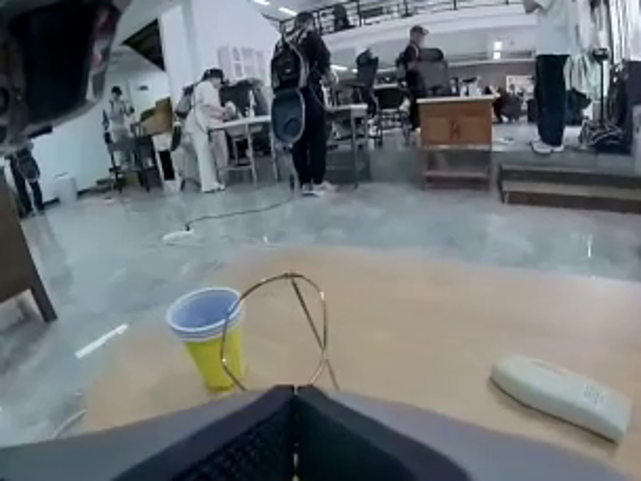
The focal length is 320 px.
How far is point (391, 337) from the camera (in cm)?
34.1
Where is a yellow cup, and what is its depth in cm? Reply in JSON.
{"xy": [198, 314], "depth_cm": 30.5}
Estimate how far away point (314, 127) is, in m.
2.704
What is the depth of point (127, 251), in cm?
215.2
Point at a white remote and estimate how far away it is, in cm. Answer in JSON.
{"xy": [539, 385], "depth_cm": 20.9}
